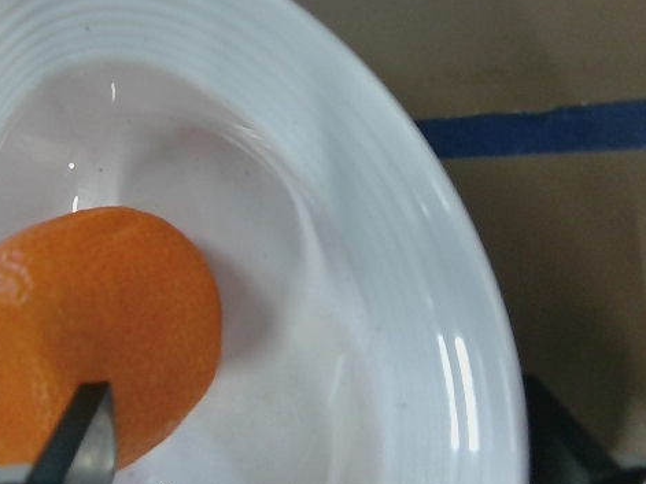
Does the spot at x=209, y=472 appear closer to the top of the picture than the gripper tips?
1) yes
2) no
2)
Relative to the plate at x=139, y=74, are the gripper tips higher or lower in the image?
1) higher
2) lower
2)
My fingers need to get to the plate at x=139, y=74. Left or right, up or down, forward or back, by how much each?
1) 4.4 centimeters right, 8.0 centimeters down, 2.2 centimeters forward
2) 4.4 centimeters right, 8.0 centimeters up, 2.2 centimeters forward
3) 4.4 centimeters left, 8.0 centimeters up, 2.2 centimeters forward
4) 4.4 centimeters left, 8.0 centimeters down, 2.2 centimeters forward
3)
